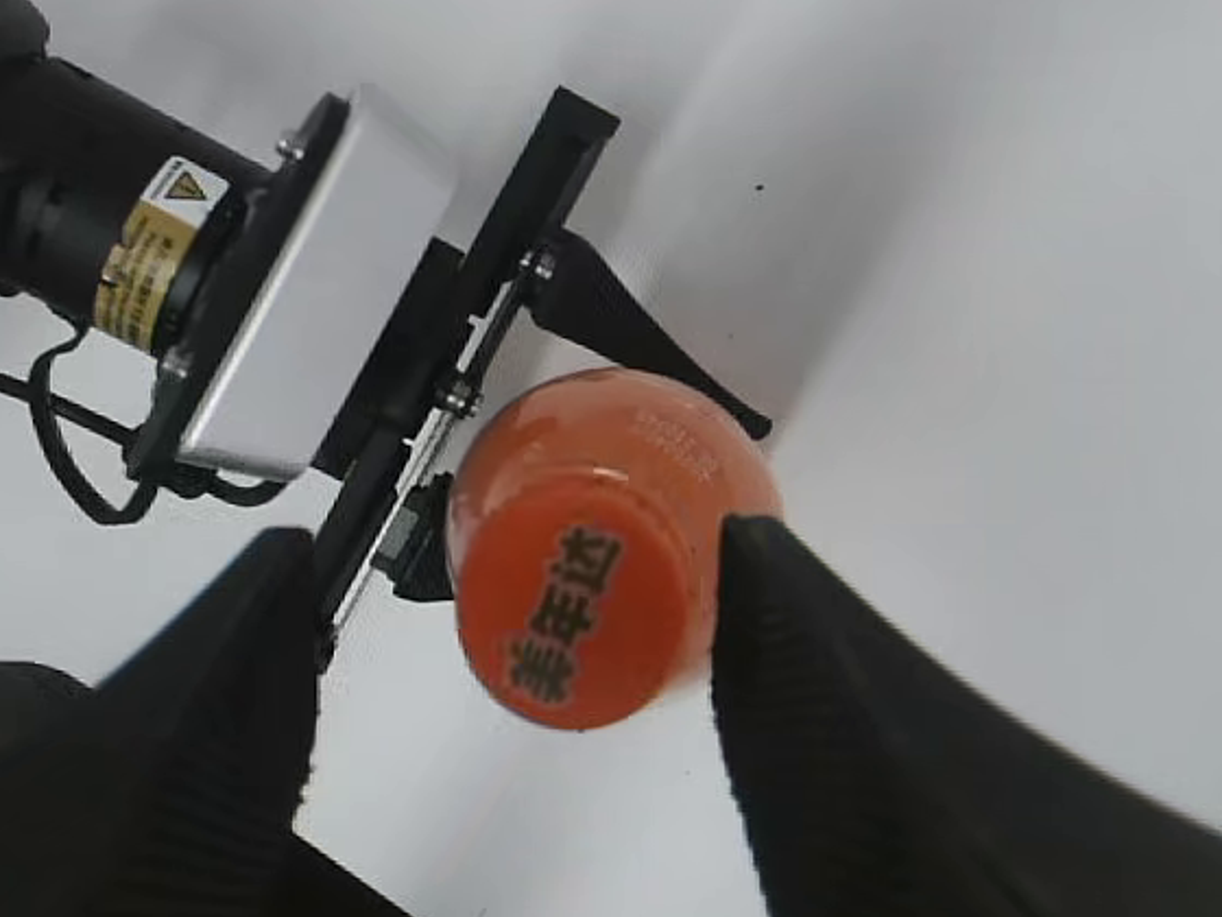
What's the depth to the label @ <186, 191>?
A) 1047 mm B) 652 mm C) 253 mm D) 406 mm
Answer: C
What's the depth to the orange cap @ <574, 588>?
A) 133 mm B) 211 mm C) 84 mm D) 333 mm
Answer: A
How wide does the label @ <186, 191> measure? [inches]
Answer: 0.6 in.
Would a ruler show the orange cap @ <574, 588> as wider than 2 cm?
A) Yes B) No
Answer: A
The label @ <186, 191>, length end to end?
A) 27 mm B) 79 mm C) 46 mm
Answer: C
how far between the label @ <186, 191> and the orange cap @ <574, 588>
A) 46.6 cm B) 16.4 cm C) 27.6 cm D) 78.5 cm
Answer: B
